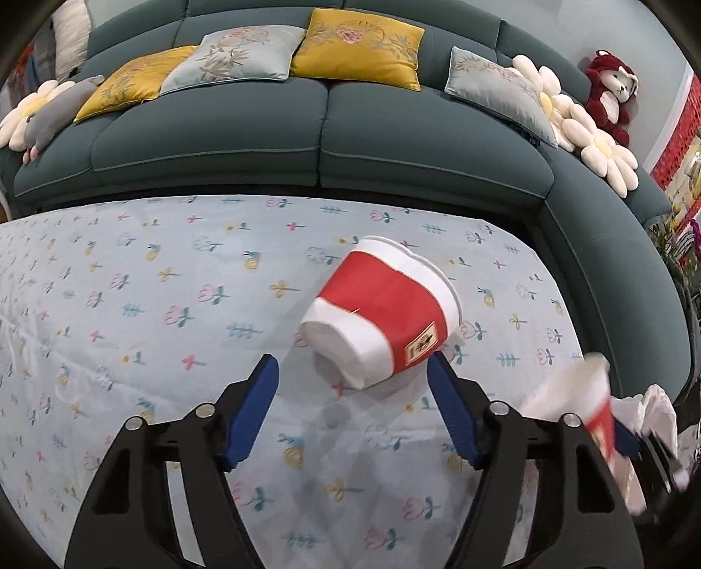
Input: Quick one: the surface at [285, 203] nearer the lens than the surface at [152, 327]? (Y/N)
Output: N
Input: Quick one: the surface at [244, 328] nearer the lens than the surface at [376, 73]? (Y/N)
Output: Y
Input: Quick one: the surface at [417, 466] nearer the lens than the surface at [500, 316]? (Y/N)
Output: Y
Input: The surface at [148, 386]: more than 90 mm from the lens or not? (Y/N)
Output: Y
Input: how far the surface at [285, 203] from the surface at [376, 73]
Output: 681 mm
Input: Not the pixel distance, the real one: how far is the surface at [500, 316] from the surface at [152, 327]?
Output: 273 mm
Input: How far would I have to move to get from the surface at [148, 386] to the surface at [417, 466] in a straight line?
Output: 177 mm
